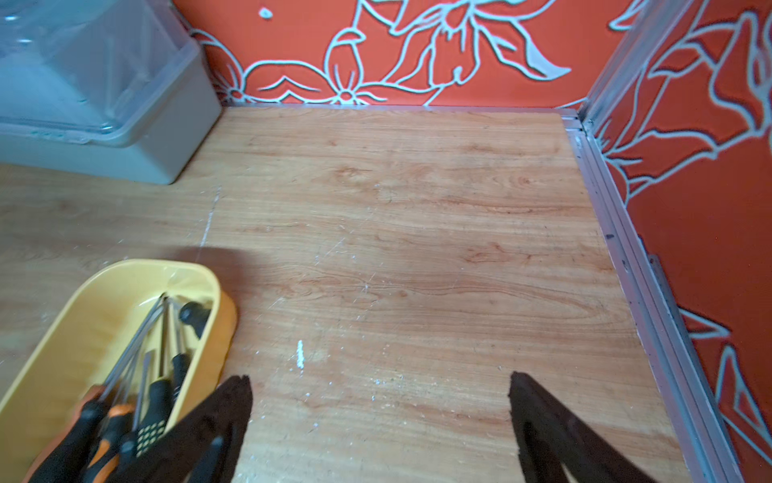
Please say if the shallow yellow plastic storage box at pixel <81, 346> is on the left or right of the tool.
left
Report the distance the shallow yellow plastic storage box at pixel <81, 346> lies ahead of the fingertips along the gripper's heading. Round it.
approximately 0.15 m
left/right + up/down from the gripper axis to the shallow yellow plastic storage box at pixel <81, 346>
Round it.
0.33 m left, then 0.14 m down
